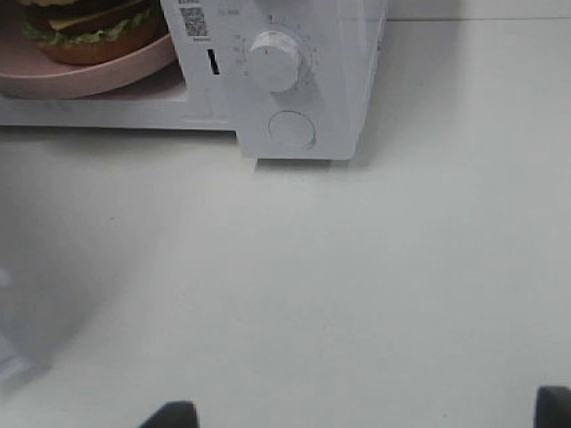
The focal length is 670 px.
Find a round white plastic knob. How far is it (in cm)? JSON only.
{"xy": [274, 63], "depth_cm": 44.2}
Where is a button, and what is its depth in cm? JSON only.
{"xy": [292, 130], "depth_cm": 50.1}
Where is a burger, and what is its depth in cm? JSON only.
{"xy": [84, 16], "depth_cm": 51.2}
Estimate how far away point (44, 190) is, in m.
0.546
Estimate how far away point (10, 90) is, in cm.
53.6
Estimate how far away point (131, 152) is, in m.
0.571
